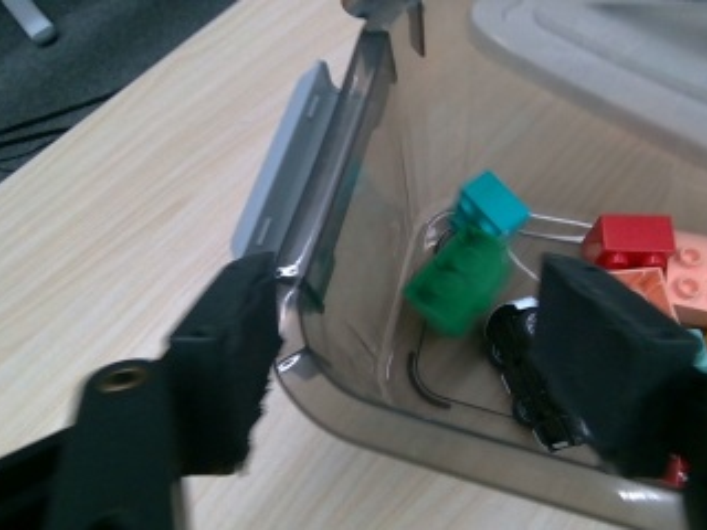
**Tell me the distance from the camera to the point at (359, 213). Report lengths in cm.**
17.2

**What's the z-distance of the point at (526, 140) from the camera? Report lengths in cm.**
29.0

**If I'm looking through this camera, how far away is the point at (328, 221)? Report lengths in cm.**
14.6

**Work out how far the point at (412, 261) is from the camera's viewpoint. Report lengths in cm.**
26.7

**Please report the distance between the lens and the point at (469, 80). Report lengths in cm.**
31.3

